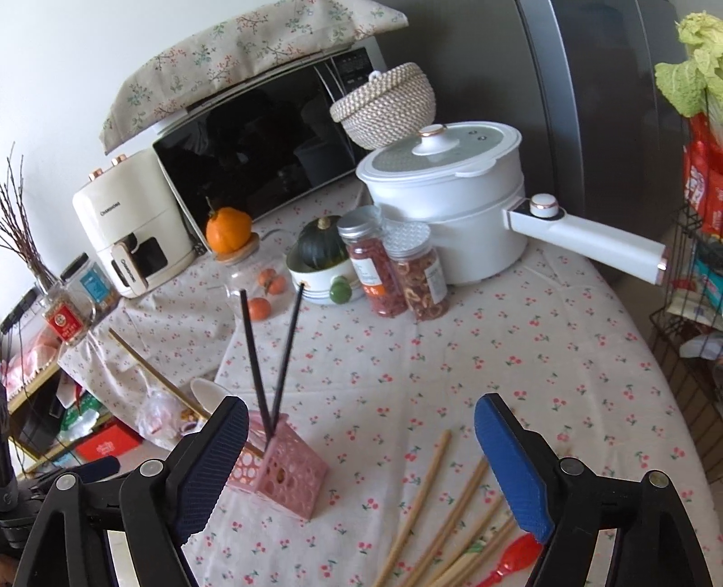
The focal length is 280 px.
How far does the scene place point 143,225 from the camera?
0.581m

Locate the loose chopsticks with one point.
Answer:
(420, 499)

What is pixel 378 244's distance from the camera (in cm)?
40.6

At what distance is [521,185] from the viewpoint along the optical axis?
39.2 cm

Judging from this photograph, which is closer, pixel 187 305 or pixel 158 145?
pixel 158 145

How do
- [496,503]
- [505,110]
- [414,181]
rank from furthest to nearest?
1. [505,110]
2. [414,181]
3. [496,503]

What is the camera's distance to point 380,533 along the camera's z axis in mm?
253

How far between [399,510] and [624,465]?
0.216m

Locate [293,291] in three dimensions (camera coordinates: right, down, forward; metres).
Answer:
(-0.129, -0.022, 0.605)

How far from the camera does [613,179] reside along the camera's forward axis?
1.669 feet

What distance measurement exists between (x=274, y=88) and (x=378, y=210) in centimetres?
35.2

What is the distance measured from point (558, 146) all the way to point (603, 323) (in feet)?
1.147

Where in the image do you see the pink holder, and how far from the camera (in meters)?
(289, 473), 0.267 meters

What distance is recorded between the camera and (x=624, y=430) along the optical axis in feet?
0.748

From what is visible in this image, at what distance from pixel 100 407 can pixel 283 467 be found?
0.768 metres

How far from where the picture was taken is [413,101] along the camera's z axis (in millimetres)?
432

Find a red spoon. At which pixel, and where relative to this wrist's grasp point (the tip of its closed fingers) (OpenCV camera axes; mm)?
(510, 564), offset (117, 171, 57)

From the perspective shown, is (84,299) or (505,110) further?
(84,299)

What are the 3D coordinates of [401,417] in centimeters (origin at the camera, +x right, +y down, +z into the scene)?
(4.1, 12.4, 34.7)

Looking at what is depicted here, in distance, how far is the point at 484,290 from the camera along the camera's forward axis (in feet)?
1.459
